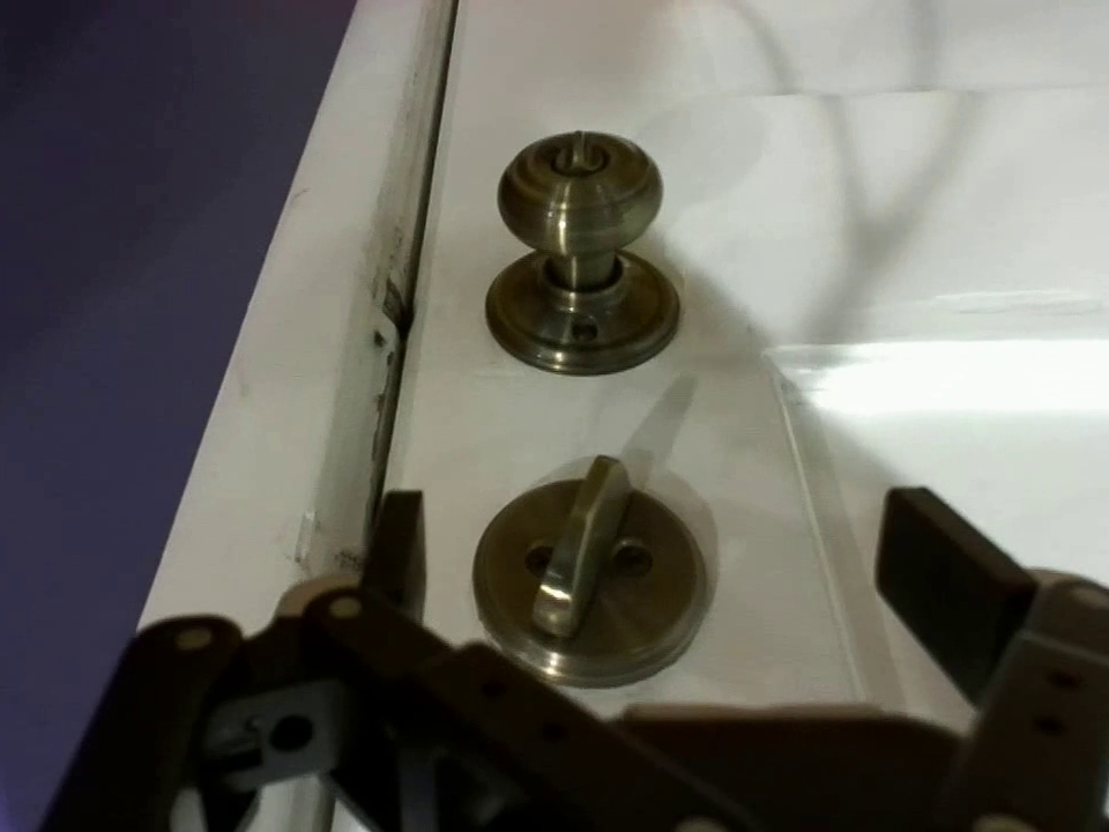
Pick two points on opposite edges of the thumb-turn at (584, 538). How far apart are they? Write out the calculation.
Actual span ≈ 4.9 cm
Opposite edges: (547, 635), (616, 459)
Span in pixels = √((616 − 547)² + (635 − 459)²) = 189 px
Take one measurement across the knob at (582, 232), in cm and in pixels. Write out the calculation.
Actual span ≈ 7.6 cm
Opposite edges: (582, 132), (582, 373)
Span in pixels = 373 − 132 = 241 px
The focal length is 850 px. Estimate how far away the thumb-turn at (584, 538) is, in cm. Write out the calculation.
Depth = focal length × actual span / span in pixels = 850 × 4.9 / 189 = 22.0 cm
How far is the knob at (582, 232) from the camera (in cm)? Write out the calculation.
Depth = focal length × actual span / span in pixels = 850 × 7.6 / 241 = 26.8 cm
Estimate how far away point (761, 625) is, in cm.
21.9
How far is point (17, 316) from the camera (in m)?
0.315
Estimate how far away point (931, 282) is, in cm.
31.1
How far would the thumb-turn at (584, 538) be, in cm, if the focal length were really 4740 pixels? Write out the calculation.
Depth = focal length × actual span / span in pixels = 4740 × 4.9 / 189 = 122.9 cm
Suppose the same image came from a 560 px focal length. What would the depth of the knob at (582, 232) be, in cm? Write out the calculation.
Depth = focal length × actual span / span in pixels = 560 × 7.6 / 241 = 17.7 cm
